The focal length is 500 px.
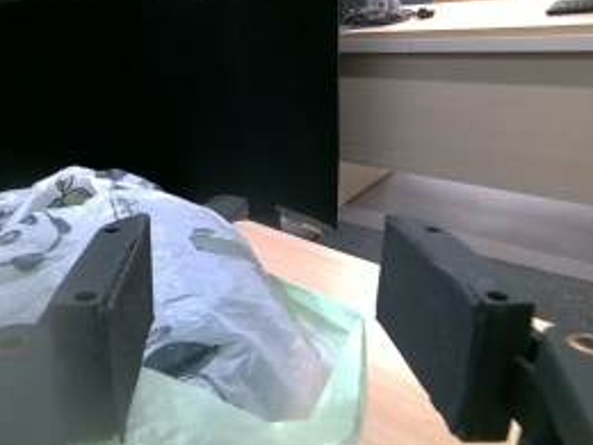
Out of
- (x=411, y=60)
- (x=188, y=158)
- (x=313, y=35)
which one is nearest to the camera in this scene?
(x=313, y=35)

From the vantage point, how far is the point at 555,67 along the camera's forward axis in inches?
54.74

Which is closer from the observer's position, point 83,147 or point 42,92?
point 42,92

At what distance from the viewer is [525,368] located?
76 mm

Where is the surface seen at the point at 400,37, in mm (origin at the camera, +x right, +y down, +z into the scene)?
(319, -582, 1615)

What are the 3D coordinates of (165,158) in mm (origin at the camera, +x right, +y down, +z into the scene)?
(-474, -231, 1736)

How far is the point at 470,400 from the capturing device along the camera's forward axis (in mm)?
81

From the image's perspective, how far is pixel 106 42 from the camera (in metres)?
1.419

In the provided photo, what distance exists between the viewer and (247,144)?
68.84 inches

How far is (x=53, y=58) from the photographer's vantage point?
1.286m

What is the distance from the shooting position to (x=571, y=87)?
1.393m

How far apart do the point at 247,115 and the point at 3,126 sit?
787mm

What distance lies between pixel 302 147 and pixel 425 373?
157.1 cm

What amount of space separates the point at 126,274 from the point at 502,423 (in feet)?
0.215

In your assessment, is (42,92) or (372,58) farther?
(372,58)

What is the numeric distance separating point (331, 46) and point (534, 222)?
1015 mm

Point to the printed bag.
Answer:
[197, 279]

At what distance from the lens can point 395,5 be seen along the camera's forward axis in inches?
72.15
